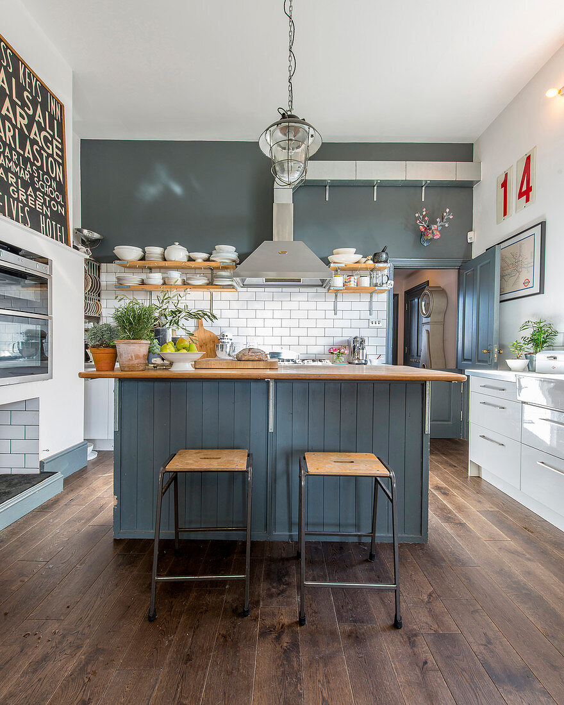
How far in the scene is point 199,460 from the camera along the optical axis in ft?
5.61

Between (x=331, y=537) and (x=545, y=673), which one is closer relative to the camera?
(x=545, y=673)

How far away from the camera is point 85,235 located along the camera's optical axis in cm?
404

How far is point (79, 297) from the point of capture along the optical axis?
11.0 ft

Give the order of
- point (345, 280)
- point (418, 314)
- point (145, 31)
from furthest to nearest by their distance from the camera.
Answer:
point (418, 314), point (345, 280), point (145, 31)

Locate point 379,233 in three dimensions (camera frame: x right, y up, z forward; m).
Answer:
(1.15, 1.40, 4.38)

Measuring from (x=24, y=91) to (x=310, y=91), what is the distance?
7.81 ft

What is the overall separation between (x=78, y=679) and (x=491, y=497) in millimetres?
2761

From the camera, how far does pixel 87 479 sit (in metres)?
3.13

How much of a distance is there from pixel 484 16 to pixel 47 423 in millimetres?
4501

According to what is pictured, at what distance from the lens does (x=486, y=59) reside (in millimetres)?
3129

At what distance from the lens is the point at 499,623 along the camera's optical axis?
1.50 meters

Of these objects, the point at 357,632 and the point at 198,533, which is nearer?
the point at 357,632

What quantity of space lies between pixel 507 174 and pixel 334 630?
4209 mm

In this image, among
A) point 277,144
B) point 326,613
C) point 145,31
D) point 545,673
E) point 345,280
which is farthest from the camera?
point 345,280

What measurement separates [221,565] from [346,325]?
3.04m

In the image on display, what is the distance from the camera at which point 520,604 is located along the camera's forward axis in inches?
63.7

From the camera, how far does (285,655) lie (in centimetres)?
134

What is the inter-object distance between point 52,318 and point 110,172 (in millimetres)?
2347

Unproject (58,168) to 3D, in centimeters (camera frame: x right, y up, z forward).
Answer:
(-187, 154, 309)

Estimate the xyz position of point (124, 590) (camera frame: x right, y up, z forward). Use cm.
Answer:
(-72, -109, 169)

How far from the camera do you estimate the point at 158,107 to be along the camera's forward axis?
3.81 metres

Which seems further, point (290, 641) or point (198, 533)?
point (198, 533)
